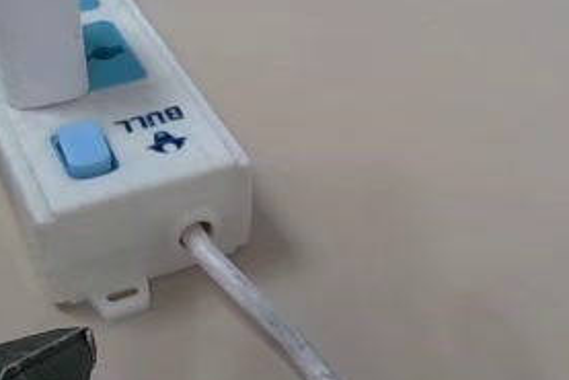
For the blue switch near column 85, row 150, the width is 1.3 cm.
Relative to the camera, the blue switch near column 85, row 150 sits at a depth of 18.8 cm.
